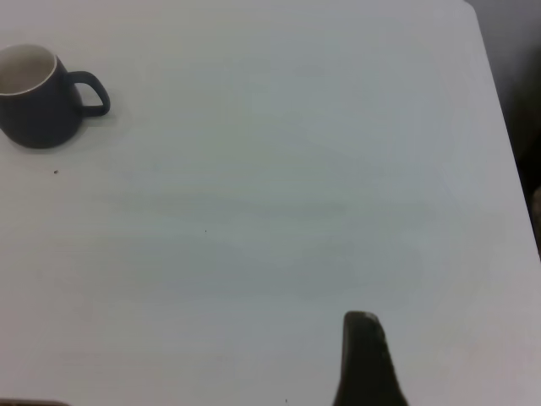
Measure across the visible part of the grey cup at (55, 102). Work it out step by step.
True span ≈ 10.5 cm
Edges: (55, 54), (55, 146)
Apparent span = 146 - 54 = 92 px
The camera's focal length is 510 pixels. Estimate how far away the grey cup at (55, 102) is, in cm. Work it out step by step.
Depth = focal length · true span / apparent span = 510 · 10.5 / 92 = 58.2 cm
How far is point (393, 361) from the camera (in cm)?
46.5
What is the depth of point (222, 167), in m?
0.58
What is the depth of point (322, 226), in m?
0.54
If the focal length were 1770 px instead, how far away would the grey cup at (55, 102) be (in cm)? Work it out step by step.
Depth = focal length · true span / apparent span = 1770 · 10.5 / 92 = 202.0 cm
